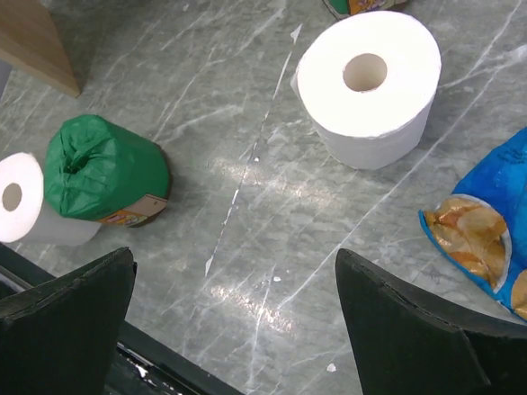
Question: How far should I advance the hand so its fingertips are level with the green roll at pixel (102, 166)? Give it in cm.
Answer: 18.6 centimetres

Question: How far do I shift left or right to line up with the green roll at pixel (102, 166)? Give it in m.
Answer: left: 0.144 metres

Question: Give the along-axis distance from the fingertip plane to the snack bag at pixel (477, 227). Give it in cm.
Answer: 10.8 centimetres

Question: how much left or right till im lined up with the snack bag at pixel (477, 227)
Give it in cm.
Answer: right: 20.7 centimetres

